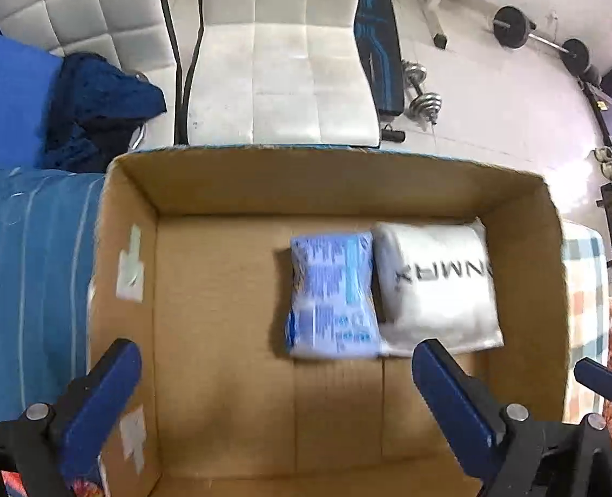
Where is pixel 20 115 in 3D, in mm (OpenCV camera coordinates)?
(-531, -254, 413)

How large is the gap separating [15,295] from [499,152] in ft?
5.364

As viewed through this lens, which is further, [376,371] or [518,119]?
[518,119]

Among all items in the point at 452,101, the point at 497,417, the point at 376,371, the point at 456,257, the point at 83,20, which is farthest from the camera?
the point at 452,101

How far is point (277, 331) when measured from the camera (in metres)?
0.269

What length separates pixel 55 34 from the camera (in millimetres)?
445

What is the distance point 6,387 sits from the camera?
0.671ft

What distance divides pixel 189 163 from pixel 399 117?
46.95 inches

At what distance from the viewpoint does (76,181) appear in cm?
26.9

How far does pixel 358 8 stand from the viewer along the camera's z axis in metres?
1.088

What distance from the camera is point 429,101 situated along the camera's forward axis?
1118 mm

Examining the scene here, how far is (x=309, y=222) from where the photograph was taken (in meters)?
0.291

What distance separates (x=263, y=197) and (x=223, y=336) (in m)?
0.117

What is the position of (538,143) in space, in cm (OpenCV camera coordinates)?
(123.3, -53.3, 135.7)

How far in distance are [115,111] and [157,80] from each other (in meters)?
0.141

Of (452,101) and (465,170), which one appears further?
(452,101)

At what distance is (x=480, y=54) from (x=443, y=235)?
179.4 cm

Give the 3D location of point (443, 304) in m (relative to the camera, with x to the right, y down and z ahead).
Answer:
(0.105, 0.043, 0.236)

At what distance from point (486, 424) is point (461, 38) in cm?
198.3

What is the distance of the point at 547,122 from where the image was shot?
142.2cm

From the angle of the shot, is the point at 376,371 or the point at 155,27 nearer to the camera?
the point at 376,371

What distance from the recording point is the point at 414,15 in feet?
4.559

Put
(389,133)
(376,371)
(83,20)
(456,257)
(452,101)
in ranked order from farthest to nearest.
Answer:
(452,101) → (389,133) → (83,20) → (376,371) → (456,257)
